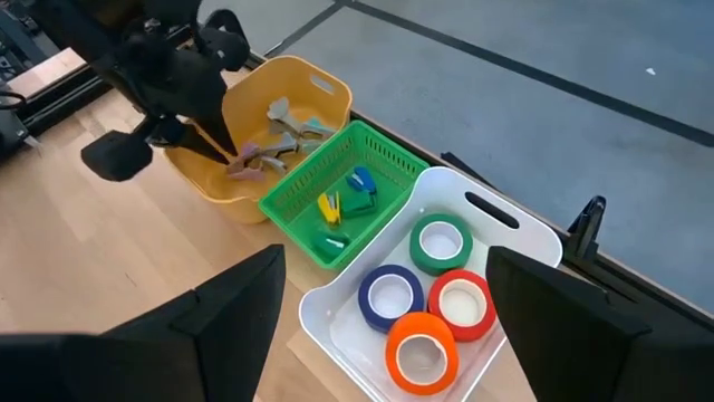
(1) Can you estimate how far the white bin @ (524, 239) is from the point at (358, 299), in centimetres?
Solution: 16.3
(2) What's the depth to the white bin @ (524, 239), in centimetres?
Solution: 32.7
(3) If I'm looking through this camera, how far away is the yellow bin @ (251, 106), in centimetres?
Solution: 47.3
